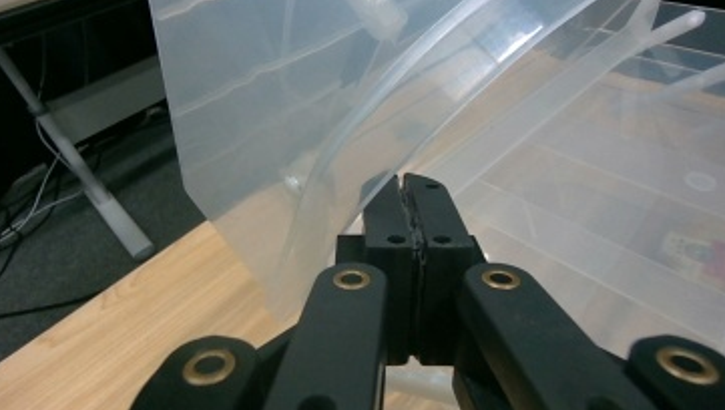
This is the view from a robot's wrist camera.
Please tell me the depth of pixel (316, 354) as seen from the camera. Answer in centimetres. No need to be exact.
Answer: 6 cm
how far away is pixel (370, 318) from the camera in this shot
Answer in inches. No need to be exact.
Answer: 3 in
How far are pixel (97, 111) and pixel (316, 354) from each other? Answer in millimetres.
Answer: 1654 mm
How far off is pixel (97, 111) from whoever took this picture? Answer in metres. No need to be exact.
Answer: 1.44 m
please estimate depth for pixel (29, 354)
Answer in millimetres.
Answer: 355 mm
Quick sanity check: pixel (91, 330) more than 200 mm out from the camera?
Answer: yes
